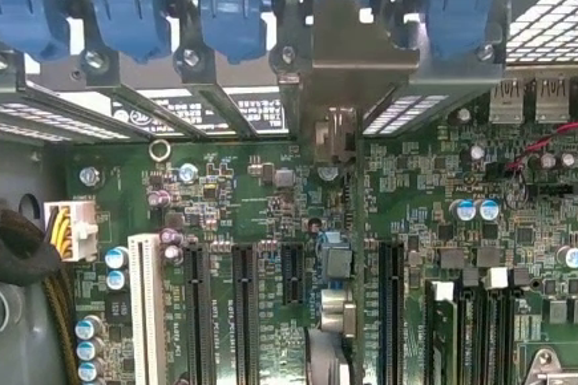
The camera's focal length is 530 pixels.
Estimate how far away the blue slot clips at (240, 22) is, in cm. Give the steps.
True size: about 1.1 cm
Edge pixels: (202, 26), (263, 21)
Size in pixels = sqrt((263 - 202)^2 + (26 - 21)^2) = 61 px
Depth = focal length * true size / size in pixels = 530 * 1.1 / 61 = 9.6 cm
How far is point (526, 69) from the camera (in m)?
0.184
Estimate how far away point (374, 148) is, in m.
0.217
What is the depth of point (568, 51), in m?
0.164
